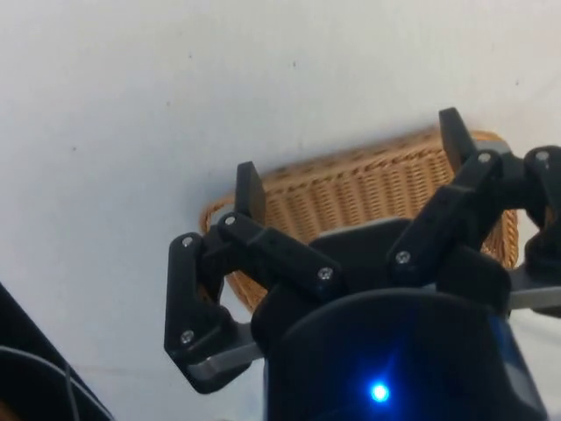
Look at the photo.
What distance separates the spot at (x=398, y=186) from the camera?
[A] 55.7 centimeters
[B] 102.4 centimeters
A
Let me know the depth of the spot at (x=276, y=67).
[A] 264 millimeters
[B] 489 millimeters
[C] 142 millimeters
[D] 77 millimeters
B
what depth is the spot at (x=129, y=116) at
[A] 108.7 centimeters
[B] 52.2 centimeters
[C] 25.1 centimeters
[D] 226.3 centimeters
B
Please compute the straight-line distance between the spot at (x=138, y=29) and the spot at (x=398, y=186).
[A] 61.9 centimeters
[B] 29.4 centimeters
B
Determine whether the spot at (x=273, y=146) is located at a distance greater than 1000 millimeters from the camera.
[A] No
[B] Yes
A
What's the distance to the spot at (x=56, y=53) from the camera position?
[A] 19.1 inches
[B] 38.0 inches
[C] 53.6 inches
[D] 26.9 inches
A
